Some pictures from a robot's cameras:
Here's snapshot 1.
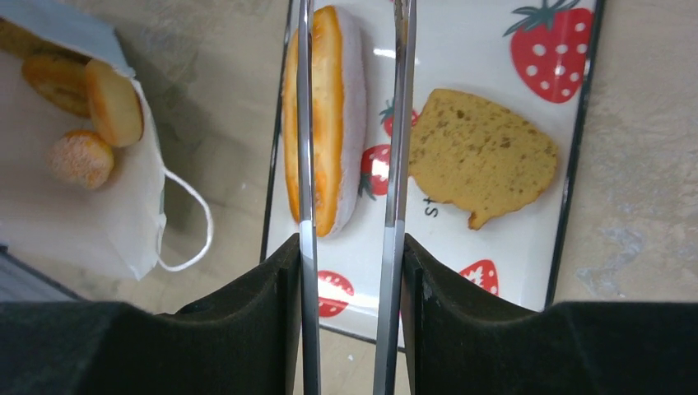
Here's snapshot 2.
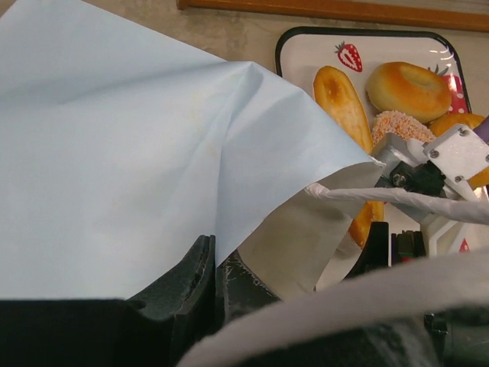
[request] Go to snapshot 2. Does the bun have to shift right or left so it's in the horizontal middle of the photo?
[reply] left
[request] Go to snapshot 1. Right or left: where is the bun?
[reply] left
